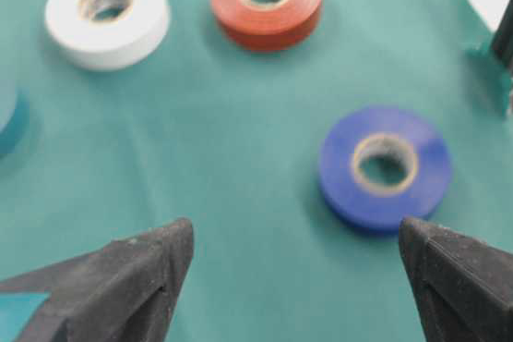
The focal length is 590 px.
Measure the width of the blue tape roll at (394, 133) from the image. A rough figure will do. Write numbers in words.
Seven centimetres
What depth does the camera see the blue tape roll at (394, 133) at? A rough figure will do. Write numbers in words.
Thirty-four centimetres
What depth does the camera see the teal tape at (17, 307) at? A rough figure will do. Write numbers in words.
Ten centimetres
